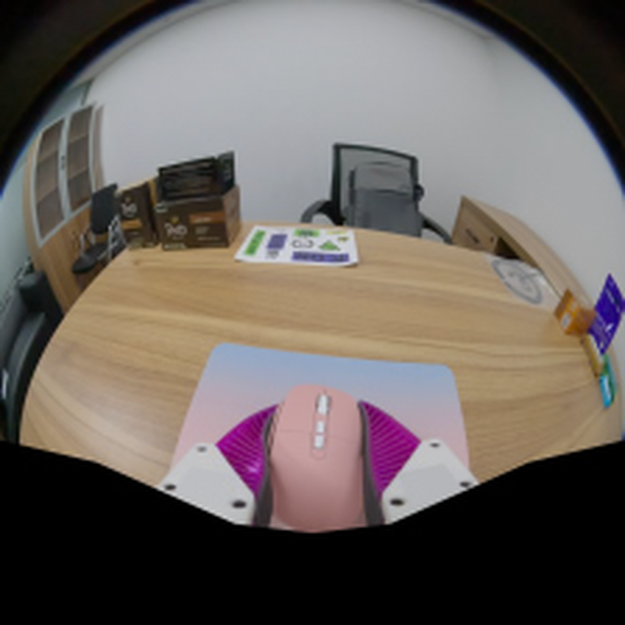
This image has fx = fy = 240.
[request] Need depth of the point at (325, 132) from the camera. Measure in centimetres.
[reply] 118.3 centimetres
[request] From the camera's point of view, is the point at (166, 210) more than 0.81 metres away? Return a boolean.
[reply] false
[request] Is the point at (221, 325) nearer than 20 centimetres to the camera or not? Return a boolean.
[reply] false
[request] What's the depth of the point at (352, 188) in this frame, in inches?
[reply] 37.1 inches
